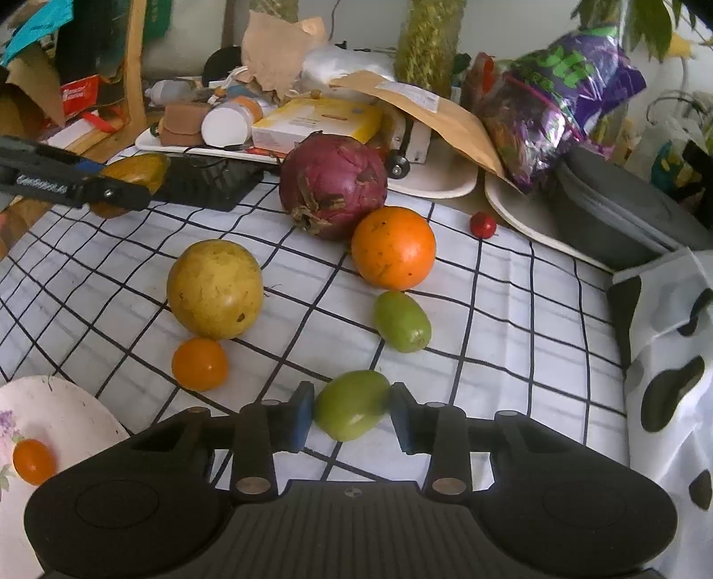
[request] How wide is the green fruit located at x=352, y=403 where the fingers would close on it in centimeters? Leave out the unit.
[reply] 4
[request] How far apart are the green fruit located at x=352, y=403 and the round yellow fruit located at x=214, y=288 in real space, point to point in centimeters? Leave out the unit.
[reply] 9
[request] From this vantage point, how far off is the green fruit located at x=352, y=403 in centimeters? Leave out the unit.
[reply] 14
